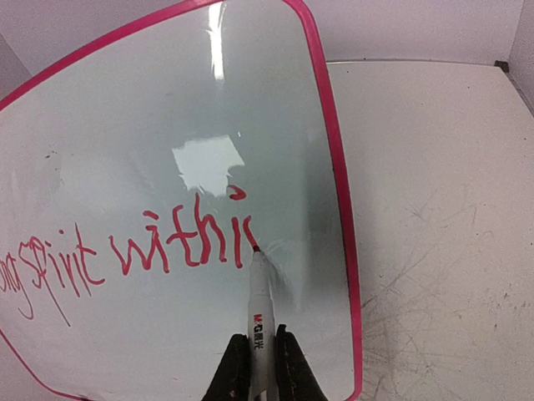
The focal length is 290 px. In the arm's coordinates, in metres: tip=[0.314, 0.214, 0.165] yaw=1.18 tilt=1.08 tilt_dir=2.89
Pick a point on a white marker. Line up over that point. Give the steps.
White marker: at (264, 390)
Where the gripper would land: (267, 344)
Offset right in the picture ≈ 0.003 m
Offset up in the picture ≈ -0.016 m
Picture right, in the arm's axes = (cos(yaw), sin(yaw)) = (cos(1.18), sin(1.18)) = (0.381, 0.925)
Picture up, in the arm's axes = (-sin(yaw), cos(yaw)) = (-0.925, 0.381)
Move = offset right × picture right + offset up × picture up = 0.003 × (0.381, 0.925) + (-0.016) × (-0.925, 0.381) = (0.016, -0.003) m
New position = tip + move = (0.314, 0.214) + (0.016, -0.003) = (0.330, 0.211) m
Length of the move = √(0.016² + (-0.003)²) = 0.016 m
Lined up before moving (within 0.02 m)? 0.016 < 0.02, so yes
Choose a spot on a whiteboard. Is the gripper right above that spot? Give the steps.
Whiteboard: at (168, 149)
Where the gripper would land: (267, 344)
Offset right in the picture ≈ -0.042 m
Offset up in the picture ≈ 0.083 m
Picture right, in the arm's axes = (cos(yaw), sin(yaw)) = (cos(1.18), sin(1.18)) = (0.381, 0.925)
Picture up, in the arm's axes = (-sin(yaw), cos(yaw)) = (-0.925, 0.381)
Move = offset right × picture right + offset up × picture up = -0.042 × (0.381, 0.925) + 0.083 × (-0.925, 0.381) = (-0.093, -0.007) m
New position = tip + move = (0.314, 0.214) + (-0.093, -0.007) = (0.221, 0.207) m
Length of the move = √((-0.093)² + (-0.007)²) = 0.093 m
Lined up (within 0.02 m)? 0.093 ≥ 0.02, so no
